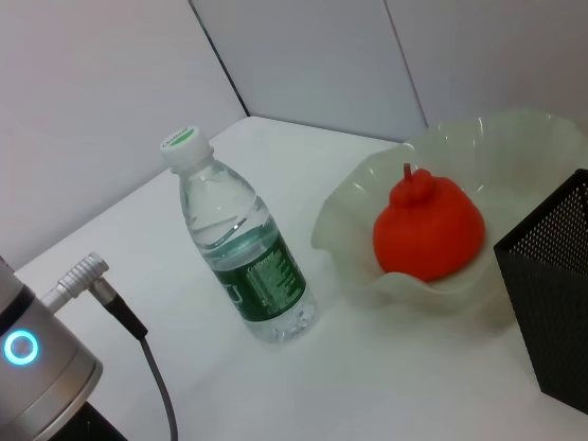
Jaw opening for the bottle?
a) 22cm
b) 3cm
c) 11cm
d) 6cm
-> d
Can u tell how long the bottle is
a) 29cm
b) 49cm
c) 81cm
d) 18cm
-> d
